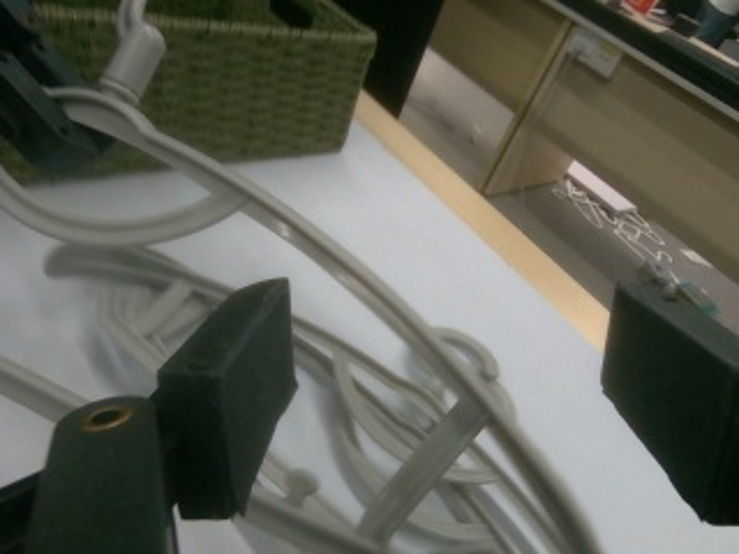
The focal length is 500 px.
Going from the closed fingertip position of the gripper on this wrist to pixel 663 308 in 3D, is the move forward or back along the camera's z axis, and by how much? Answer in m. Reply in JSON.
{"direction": "back", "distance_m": 0.029}

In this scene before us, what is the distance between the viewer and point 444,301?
40.6 cm

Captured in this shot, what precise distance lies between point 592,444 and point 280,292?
0.32m

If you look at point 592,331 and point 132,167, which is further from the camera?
point 592,331

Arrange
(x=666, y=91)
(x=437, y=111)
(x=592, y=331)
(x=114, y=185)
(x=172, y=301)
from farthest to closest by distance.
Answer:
(x=437, y=111)
(x=666, y=91)
(x=592, y=331)
(x=114, y=185)
(x=172, y=301)

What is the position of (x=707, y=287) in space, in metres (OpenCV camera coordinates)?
(1.377, 0.042, 1.942)

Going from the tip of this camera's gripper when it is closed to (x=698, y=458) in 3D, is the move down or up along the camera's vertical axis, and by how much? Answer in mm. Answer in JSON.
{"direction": "down", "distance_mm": 18}

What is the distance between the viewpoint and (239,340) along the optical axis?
76 mm

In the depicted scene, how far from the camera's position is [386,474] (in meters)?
0.28

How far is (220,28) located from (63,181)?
156 millimetres

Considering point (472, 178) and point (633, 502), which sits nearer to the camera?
point (633, 502)

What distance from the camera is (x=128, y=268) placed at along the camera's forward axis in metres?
0.31

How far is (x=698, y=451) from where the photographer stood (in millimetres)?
71

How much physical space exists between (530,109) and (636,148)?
391 millimetres

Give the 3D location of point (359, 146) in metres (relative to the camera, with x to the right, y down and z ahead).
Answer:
(-0.010, -0.141, 0.545)

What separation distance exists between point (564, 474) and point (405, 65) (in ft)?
4.53

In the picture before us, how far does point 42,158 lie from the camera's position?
188 millimetres

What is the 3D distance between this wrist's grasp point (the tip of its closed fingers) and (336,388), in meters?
0.21

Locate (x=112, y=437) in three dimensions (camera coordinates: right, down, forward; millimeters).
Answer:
(-30, 19, 61)

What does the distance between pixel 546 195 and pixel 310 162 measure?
1.85m

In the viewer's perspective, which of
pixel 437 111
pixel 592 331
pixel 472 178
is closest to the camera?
pixel 592 331

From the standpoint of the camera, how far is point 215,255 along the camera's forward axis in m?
0.37

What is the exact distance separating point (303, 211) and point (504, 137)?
154.3 cm

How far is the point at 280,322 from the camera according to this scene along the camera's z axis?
93 millimetres

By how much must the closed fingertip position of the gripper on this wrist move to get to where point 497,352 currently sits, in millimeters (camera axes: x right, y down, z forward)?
(83, 49, 271)

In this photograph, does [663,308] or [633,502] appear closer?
[663,308]

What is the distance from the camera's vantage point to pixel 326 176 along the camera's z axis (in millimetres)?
484
